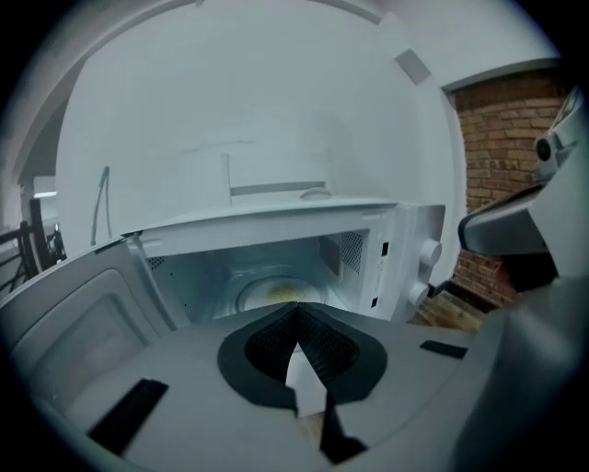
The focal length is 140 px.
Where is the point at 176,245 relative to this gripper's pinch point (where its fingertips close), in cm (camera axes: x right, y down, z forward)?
(-13.3, -4.1, 0.8)

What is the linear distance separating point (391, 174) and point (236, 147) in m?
0.670

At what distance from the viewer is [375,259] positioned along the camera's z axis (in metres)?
0.185

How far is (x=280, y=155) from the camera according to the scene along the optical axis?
16.25 inches

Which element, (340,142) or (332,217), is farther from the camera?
(340,142)

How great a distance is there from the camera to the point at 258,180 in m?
0.412

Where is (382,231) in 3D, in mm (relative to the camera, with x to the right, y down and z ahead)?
(116, -3, 172)

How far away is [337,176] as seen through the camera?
0.498m

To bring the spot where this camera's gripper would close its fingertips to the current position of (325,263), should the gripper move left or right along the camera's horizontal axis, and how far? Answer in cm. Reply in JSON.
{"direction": "right", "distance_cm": 6.4}

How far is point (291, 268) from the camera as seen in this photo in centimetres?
41.1

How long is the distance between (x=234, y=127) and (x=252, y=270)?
0.479m

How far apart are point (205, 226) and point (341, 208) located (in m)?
0.141

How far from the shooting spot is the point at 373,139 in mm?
498

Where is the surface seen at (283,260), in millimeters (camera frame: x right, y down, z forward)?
(-41, 81, 422)

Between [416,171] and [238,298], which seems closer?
[238,298]

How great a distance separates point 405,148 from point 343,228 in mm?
776

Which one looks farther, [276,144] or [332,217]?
[276,144]

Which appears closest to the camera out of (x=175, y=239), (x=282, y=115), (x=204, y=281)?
(x=175, y=239)

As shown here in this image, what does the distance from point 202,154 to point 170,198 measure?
188 millimetres

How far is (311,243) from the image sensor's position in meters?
0.406

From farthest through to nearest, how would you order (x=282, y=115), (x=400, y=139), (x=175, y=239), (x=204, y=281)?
(x=400, y=139), (x=282, y=115), (x=204, y=281), (x=175, y=239)

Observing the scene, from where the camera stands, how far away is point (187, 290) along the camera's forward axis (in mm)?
205

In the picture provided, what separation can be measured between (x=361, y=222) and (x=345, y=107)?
0.593 m

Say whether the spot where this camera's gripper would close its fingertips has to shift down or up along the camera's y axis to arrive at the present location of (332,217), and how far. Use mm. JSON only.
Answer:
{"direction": "up", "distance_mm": 72}

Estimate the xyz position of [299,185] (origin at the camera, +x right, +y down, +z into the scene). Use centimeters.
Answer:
(0.8, -15.8, 44.0)

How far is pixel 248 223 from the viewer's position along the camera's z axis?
0.129 m

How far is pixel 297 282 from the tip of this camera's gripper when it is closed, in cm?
23.1
